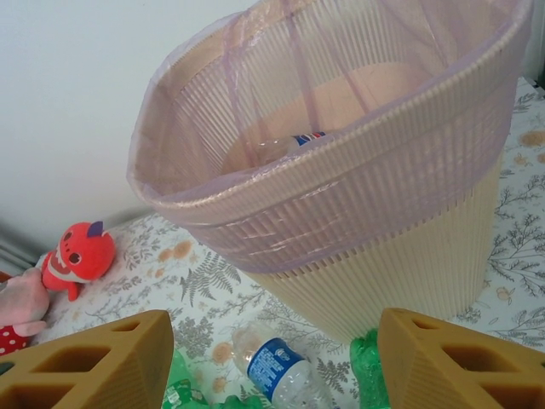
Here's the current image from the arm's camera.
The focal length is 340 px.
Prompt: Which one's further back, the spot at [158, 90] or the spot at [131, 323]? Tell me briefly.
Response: the spot at [158, 90]

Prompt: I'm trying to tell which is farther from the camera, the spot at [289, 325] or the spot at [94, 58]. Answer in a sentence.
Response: The spot at [94, 58] is deeper.

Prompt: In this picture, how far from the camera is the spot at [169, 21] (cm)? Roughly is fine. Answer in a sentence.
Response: The depth is 49 cm.

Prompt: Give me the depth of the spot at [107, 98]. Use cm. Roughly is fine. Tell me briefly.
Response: 59 cm or so.

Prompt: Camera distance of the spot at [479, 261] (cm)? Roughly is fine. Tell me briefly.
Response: About 29 cm.

